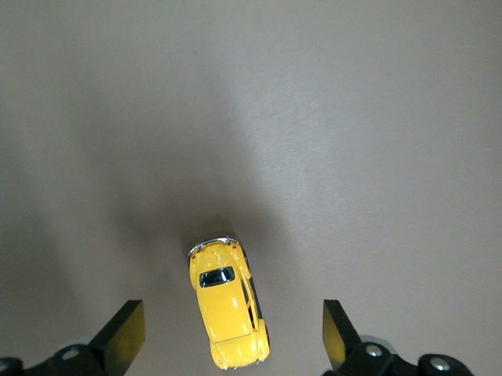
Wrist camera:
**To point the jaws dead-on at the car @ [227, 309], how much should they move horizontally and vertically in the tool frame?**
You'd move 0.010 meters left and 0.032 meters down.

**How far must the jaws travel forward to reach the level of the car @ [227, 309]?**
Looks like 0.061 meters.

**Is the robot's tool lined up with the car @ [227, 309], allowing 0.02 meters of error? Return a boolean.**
false

